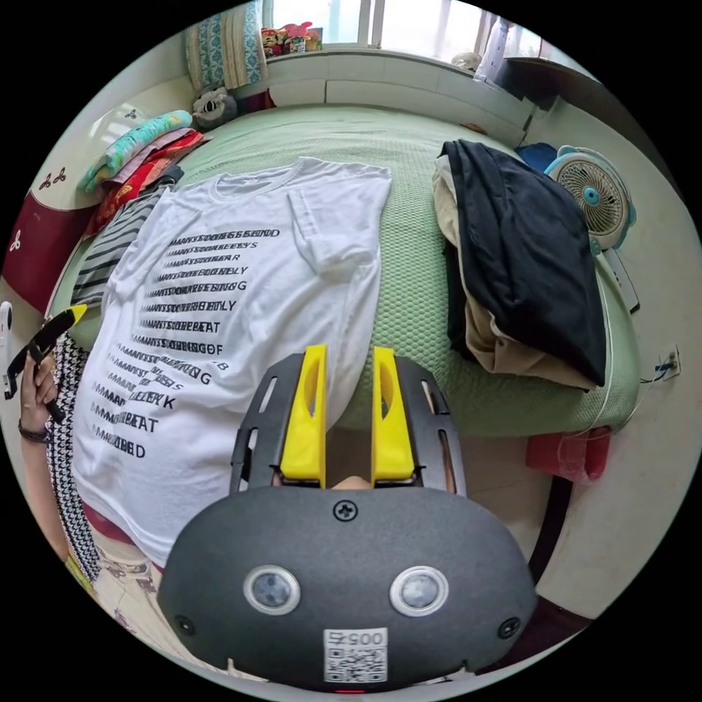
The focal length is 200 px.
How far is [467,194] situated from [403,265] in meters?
0.119

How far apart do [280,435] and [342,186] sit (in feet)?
1.295

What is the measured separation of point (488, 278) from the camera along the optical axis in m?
0.134

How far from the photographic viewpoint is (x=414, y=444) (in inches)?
2.63

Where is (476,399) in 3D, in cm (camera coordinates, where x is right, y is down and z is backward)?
(14.5, 5.0, -21.1)

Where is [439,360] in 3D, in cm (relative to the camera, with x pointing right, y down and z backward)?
(9.3, 0.4, -20.8)

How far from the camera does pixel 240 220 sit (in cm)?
26.6

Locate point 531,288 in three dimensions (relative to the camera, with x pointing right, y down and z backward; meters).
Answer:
(0.130, -0.049, -0.109)

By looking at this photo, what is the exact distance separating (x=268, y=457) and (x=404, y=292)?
0.215 meters

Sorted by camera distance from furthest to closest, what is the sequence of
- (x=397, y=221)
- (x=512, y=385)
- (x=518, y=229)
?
(x=397, y=221)
(x=512, y=385)
(x=518, y=229)

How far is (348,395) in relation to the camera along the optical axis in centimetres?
21.6

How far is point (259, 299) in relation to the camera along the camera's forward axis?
222 millimetres

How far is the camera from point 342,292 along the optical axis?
0.225 meters

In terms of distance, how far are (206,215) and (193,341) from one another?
0.261m

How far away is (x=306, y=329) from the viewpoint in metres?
0.217

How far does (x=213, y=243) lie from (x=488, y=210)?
0.377m

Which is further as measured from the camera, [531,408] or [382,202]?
[382,202]

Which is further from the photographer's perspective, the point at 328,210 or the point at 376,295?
the point at 328,210

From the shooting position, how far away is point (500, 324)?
0.126m

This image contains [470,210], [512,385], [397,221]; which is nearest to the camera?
[470,210]

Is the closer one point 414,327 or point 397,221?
point 414,327

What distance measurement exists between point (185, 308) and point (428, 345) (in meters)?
0.316

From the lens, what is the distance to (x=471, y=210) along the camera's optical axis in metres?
0.160
